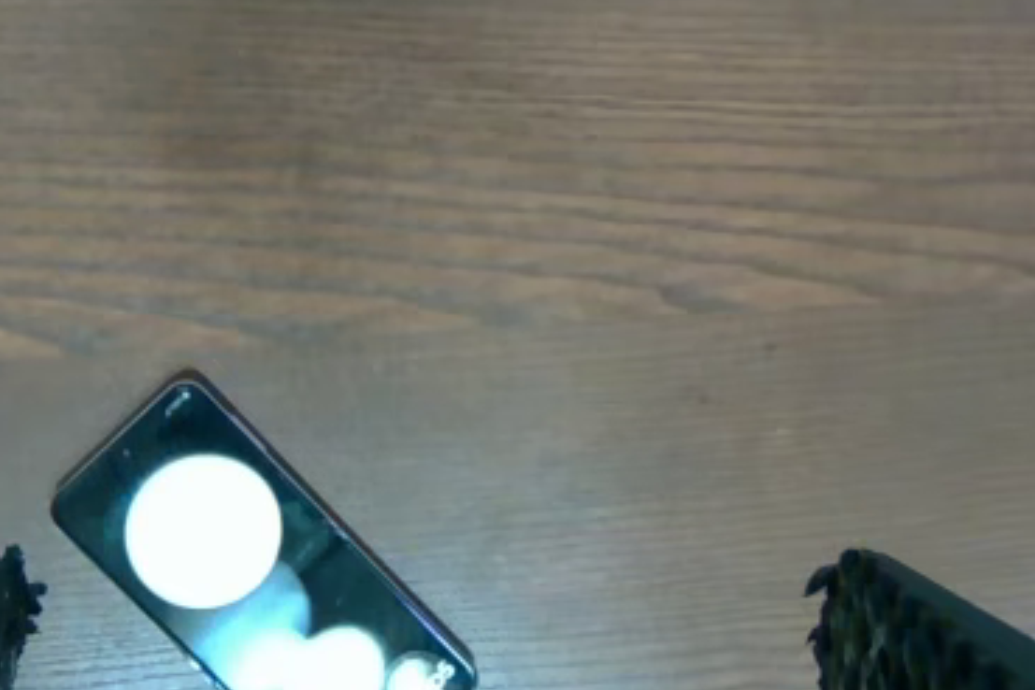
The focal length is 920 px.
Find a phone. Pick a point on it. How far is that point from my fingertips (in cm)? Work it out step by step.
Where the fingertips would meet: at (415, 603), depth ≈ 9.5 cm
Phone: at (183, 506), depth ≈ 33.4 cm
Forward = object depth - fingertip depth = 33.4 - 9.5 = 23.9 cm
Right of the fingertips ≈ -8.8 cm
Down from the fingertips ≈ 4.9 cm
Total distance = sqrt(forward^2 + right^2 + down^2) = sqrt(23.9^2 + (-8.8)^2 + 4.9^2) = 25.9 cm
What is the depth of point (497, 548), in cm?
36.1
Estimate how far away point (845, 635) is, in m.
0.09
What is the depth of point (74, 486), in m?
0.33
